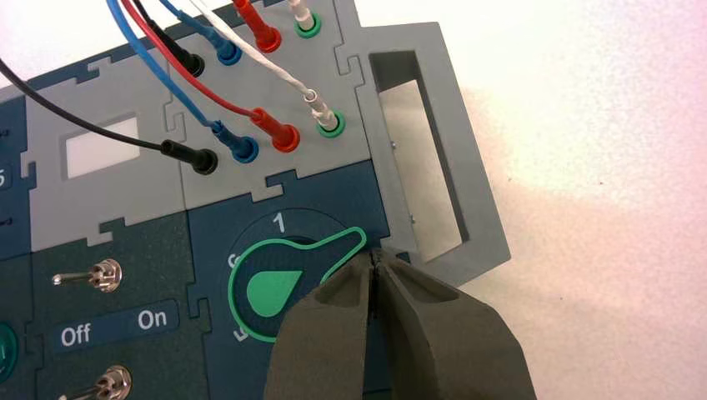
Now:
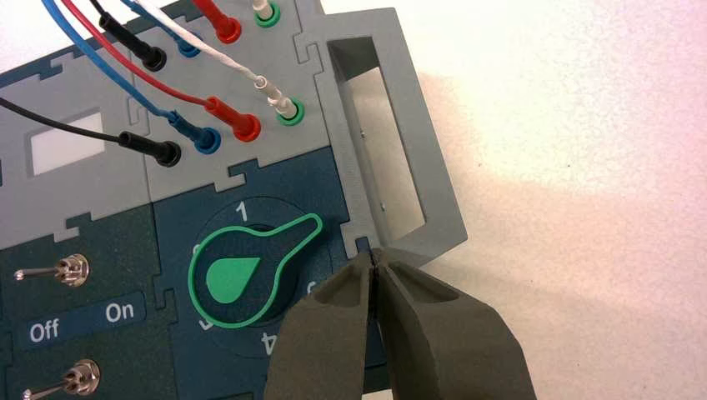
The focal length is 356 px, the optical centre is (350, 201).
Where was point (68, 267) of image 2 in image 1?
[102, 273]
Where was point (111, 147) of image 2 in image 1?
[146, 153]
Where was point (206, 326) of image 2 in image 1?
[240, 337]
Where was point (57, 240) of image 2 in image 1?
[90, 244]
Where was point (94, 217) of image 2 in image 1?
[128, 222]
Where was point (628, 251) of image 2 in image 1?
[662, 272]
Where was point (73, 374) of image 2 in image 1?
[106, 381]
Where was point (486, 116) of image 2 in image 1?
[517, 130]
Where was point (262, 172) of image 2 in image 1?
[300, 183]
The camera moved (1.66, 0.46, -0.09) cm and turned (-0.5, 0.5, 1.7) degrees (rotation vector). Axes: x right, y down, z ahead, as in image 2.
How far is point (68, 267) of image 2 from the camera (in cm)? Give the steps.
Same point in image 1: (102, 273)
Lens distortion: small
With the camera's turn undone = (102, 273) rotated by (0.5, -0.5, -1.7) degrees = (100, 278)
Parallax in x = 100 - 68 = 32 px
Pixels from centre = 100 - 350 = -250 px
Depth = (focal length * move right - pixels from centre * move ahead) / parallax = (356 * 1.66 - (-250) * (-0.09)) / 32 = (590.96 - 22.5) / 32 = 568.46 / 32 = 17.8 cm
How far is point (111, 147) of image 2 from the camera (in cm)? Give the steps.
Same point in image 1: (146, 153)
Lens distortion: small
With the camera's turn undone = (146, 153) rotated by (0.5, -0.5, -1.7) degrees = (140, 156)
Parallax in x = 140 - 111 = 29 px
Pixels from centre = 140 - 350 = -210 px
Depth = (focal length * move right - pixels from centre * move ahead) / parallax = (356 * 1.66 - (-210) * (-0.09)) / 29 = (590.96 - 18.9) / 29 = 572.06 / 29 = 19.7 cm
